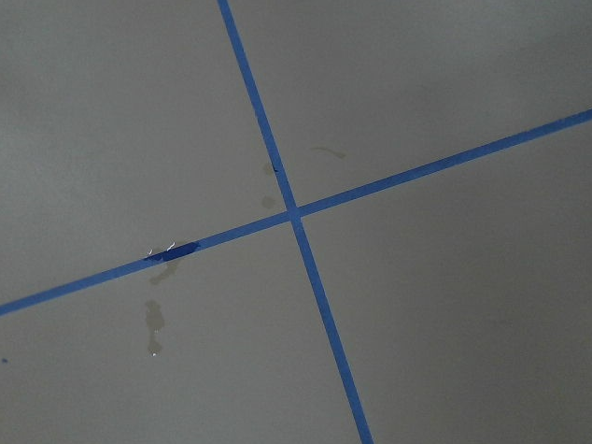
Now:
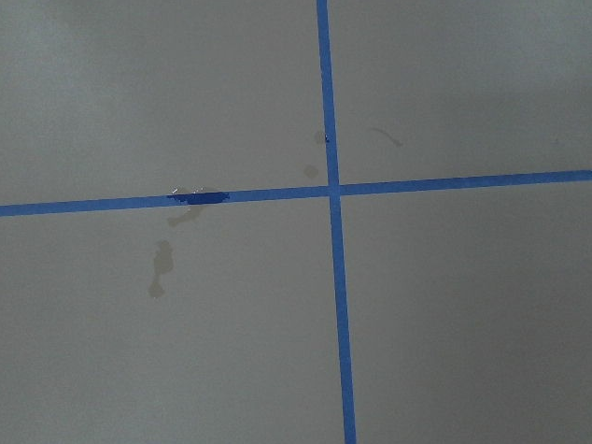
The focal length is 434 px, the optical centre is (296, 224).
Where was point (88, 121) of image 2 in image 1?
[57, 209]
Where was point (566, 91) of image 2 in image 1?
[483, 64]
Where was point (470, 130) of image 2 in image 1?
[403, 125]
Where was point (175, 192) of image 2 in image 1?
[150, 253]
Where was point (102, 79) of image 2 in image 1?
[61, 169]
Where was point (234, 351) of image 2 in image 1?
[240, 387]
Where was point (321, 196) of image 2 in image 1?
[283, 222]
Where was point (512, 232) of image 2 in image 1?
[468, 208]
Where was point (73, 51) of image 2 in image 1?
[29, 151]
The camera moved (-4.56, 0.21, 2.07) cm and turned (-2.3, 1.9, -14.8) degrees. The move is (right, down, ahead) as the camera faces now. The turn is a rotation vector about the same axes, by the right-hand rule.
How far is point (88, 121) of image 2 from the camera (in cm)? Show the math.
Match in image 1: (57, 209)
Lens distortion: small
With the camera's turn undone = (57, 209) rotated by (2.3, -1.9, 14.8) degrees = (51, 127)
Shift in x = 51 - 88 = -37 px
Pixels from centre = 51 - 296 = -245 px
Depth = (focal length · move right - pixels from centre · move ahead) / shift = (434 · (-4.56) - (-245) · 2.07) / (-37) = (-1979.04 - (-507.15)) / (-37) = -1471.89 / (-37) = 39.8 cm
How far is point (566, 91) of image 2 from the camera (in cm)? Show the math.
Match in image 1: (483, 64)
Lens distortion: small
With the camera's turn undone = (483, 64) rotated by (2.3, -1.9, 14.8) degrees = (505, 98)
Shift in x = 505 - 566 = -61 px
Pixels from centre = 505 - 296 = 209 px
Depth = (focal length · move right - pixels from centre · move ahead) / shift = (434 · (-4.56) - 209 · 2.07) / (-61) = (-1979.04 - 432.63) / (-61) = -2411.67 / (-61) = 39.5 cm
